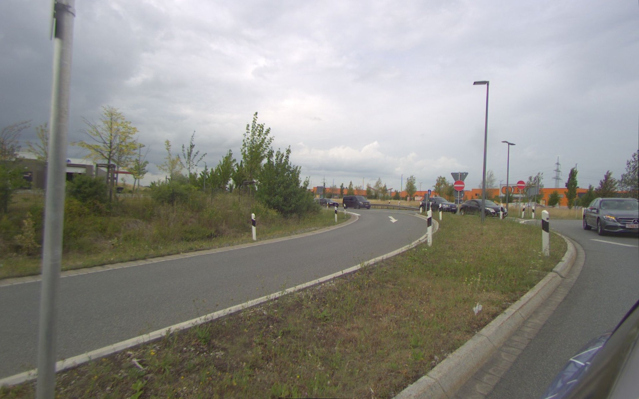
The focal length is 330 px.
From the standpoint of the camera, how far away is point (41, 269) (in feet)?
24.0

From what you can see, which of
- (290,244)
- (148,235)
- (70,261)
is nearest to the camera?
(70,261)

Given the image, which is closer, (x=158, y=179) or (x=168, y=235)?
(x=168, y=235)

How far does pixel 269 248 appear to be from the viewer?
10.2 meters

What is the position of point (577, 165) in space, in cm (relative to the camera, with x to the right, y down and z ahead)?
(3963, -437, 4995)

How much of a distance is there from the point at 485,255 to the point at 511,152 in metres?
29.8

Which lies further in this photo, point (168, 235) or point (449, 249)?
point (168, 235)

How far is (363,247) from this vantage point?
9.61m

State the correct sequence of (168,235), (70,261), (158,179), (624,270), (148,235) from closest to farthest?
(624,270) → (70,261) → (148,235) → (168,235) → (158,179)

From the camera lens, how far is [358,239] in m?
11.7

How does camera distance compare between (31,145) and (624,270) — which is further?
(31,145)

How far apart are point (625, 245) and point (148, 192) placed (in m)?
18.1

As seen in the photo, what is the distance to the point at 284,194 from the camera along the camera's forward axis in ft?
74.1

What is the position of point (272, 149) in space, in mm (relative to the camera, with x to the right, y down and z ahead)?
(-3082, -3178, 23542)

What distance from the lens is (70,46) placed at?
169cm

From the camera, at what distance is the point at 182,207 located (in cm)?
1573

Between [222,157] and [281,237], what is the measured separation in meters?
25.3

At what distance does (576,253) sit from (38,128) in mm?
27680

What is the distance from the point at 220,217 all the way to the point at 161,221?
3076 mm

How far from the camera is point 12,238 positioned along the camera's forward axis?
31.4 feet

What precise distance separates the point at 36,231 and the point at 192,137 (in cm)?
2290

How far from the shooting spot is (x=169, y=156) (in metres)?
25.6

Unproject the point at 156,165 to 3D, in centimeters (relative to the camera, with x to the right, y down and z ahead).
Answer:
(-1192, -220, 2490)
